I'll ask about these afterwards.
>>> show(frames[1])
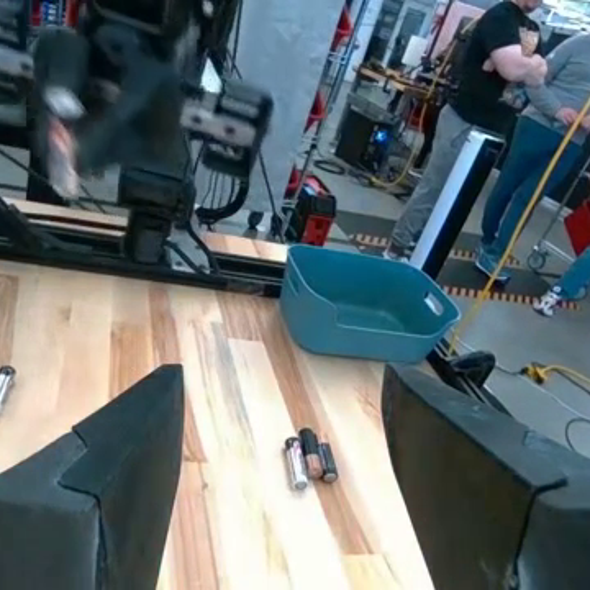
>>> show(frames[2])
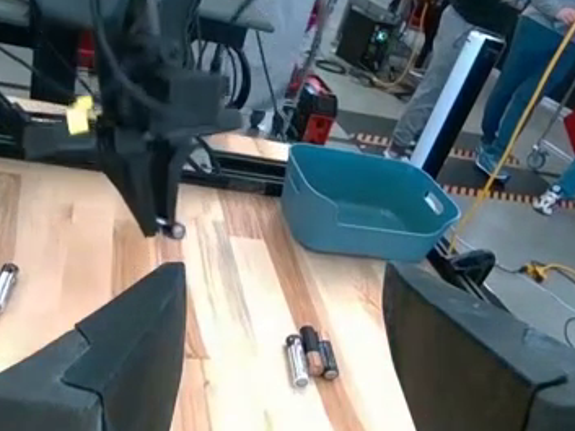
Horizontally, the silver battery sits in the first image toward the left.
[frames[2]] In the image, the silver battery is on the left.
